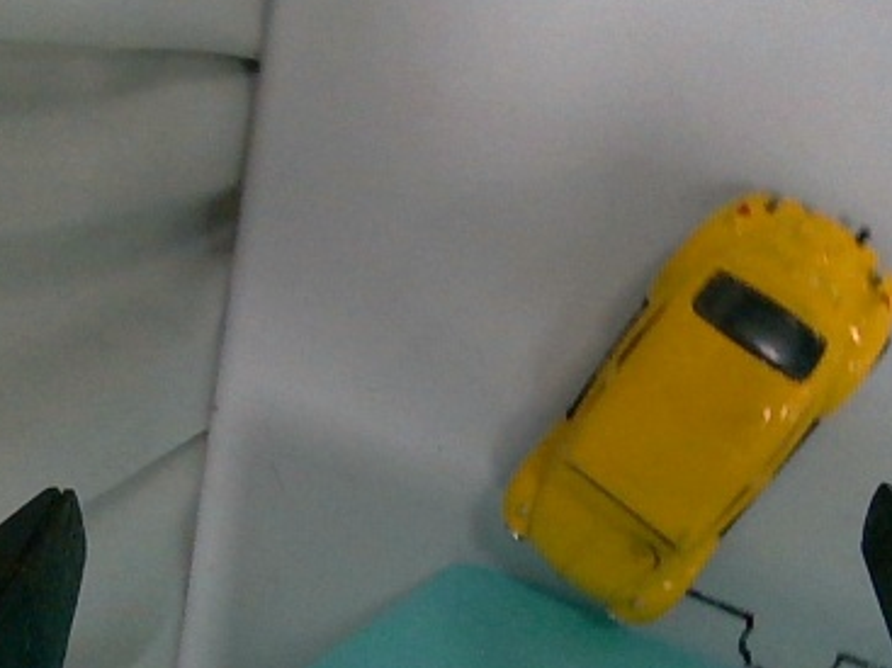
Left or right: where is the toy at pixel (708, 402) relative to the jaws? right
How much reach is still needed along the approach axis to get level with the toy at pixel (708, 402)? 7.7 cm
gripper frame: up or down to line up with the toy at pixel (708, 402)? down
